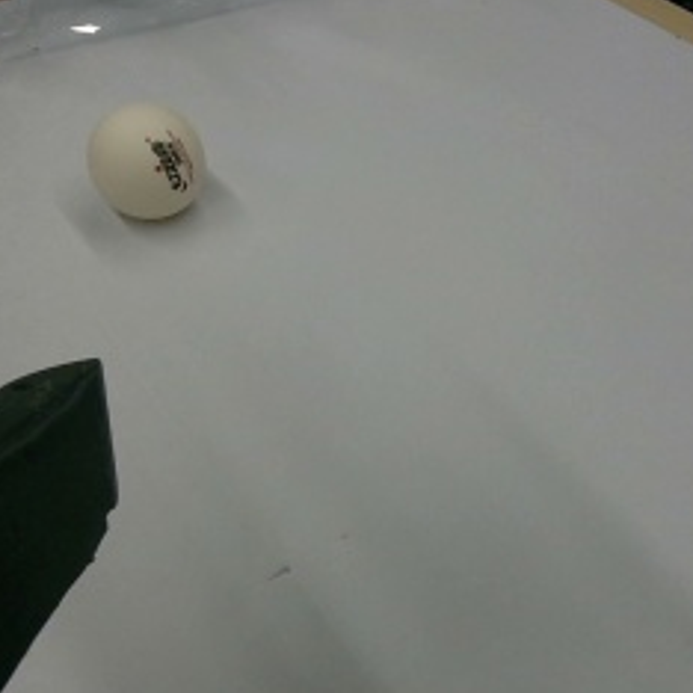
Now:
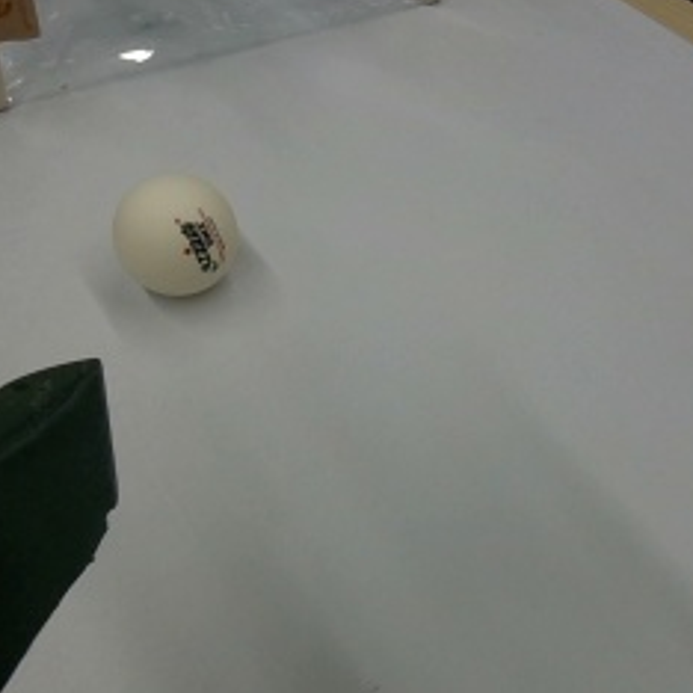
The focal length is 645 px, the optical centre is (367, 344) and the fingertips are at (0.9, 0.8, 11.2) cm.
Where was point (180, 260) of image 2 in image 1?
[151, 179]
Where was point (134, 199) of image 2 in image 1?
[107, 125]
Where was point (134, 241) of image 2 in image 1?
[107, 165]
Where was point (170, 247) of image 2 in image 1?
[142, 167]
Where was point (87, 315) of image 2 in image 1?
[65, 241]
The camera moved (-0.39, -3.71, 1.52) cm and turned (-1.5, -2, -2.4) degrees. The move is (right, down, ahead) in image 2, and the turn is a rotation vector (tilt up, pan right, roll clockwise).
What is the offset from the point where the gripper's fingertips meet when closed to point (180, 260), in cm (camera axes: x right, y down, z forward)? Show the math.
In image 1: (151, 179)
Lens distortion: small
Corrected for the turn = (151, 179) rotated by (1.5, 2, 2.4) degrees = (182, 154)
Disparity in y = 154 - 260 = -106 px
Pixels from centre = 154 - 344 = -190 px
Depth = (focal length * move down - pixels from centre * move ahead) / disparity = (645 * (-3.71) - (-190) * 1.52) / (-106) = (-2392.95 - (-288.8)) / (-106) = -2104.15 / (-106) = 19.9 cm
Right of the camera = (x - centre x) * depth / focal length = (180 - 367) * 19.9 / 645 = -5.8 cm
Down from the camera = (y - centre y) * depth / focal length = (260 - 344) * 19.9 / 645 = -2.6 cm
Offset = (right, down, depth) - fingertips = (-5.8, -2.6, 19.9) - (0.9, 0.8, 11.2) = (-6.7, -3.4, 8.7) cm
If I closed now, would that point be between the fingertips? no
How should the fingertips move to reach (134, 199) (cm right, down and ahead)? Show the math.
In image 1: (107, 125)
Lens distortion: small
Corrected for the turn = (107, 125) rotated by (1.5, 2, 2.4) degrees = (140, 99)
Disparity in y = 99 - 199 = -100 px
Pixels from centre = 99 - 344 = -245 px
Depth = (focal length * move down - pixels from centre * move ahead) / disparity = (645 * (-3.71) - (-245) * 1.52) / (-100) = (-2392.95 - (-372.4)) / (-100) = -2020.55 / (-100) = 20.2 cm
Right of the camera = (x - centre x) * depth / focal length = (134 - 367) * 20.2 / 645 = -7.3 cm
Down from the camera = (y - centre y) * depth / focal length = (199 - 344) * 20.2 / 645 = -4.5 cm
Offset = (right, down, depth) - fingertips = (-7.3, -4.5, 20.2) - (0.9, 0.8, 11.2) = (-8.2, -5.3, 9.0) cm
If I closed now, would that point be between the fingertips? no
